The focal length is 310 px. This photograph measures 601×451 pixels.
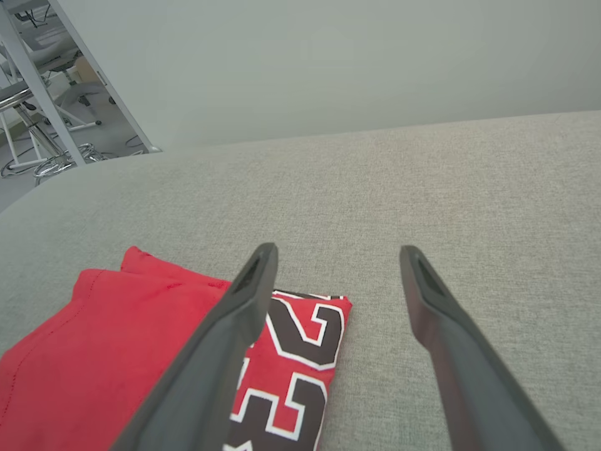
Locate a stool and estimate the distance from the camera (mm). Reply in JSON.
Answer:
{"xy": [8, 103], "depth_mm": 1200}

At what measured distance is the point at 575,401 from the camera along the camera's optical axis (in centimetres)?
14.2

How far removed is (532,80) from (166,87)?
75.4cm

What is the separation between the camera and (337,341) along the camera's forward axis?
0.185m

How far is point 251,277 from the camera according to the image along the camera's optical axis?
92 millimetres

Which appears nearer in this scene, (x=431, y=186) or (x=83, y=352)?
(x=83, y=352)

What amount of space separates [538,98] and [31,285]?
76.4cm

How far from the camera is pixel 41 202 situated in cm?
52.4

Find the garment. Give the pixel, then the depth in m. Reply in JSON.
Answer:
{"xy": [115, 351], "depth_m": 0.207}

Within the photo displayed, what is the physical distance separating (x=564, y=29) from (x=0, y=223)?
925 mm

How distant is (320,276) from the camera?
0.788 ft

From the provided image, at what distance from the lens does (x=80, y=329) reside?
229 millimetres

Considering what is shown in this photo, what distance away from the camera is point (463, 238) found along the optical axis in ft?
0.753

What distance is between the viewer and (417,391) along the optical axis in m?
0.169

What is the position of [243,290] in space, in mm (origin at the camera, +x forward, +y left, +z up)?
(86, 16, -18)

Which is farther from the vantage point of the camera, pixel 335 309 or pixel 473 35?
pixel 473 35

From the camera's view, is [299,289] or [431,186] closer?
[299,289]

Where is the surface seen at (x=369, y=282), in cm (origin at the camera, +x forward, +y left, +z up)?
(22.4, -5.1, -4.3)

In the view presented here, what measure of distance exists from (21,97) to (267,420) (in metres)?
1.630
